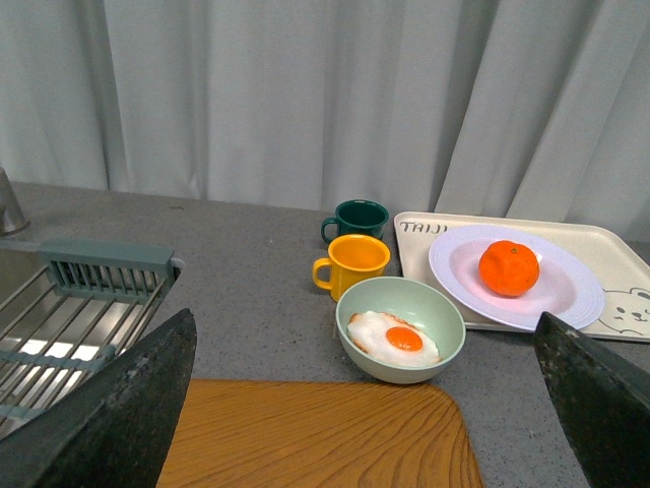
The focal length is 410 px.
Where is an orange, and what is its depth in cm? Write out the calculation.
Pixel: (509, 266)
Edge pixels: (500, 294), (517, 243)
Size in the image = sqrt((517 - 500)**2 + (294 - 243)**2) = 54 px
Physical size ~ 7.1 cm
Depth = focal length * physical size / size in the image = 410 * 7.1 / 54 = 53.9 cm
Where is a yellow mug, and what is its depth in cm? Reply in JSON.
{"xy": [360, 258], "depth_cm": 53.3}
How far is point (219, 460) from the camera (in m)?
0.334
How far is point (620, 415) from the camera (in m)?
0.074
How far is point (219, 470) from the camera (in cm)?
32.7
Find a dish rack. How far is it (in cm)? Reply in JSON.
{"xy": [88, 304], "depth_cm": 58.8}
